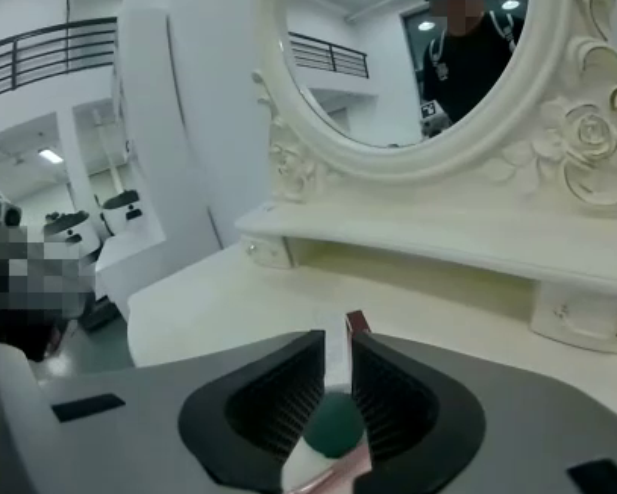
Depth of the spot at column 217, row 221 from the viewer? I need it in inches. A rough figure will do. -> 43in
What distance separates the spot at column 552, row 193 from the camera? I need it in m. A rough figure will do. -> 0.17m
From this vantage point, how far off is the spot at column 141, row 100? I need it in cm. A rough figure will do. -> 80cm
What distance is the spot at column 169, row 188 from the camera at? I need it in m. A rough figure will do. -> 0.97m
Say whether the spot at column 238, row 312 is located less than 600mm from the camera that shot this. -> yep
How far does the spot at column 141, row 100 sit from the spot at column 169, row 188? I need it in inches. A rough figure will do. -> 16in
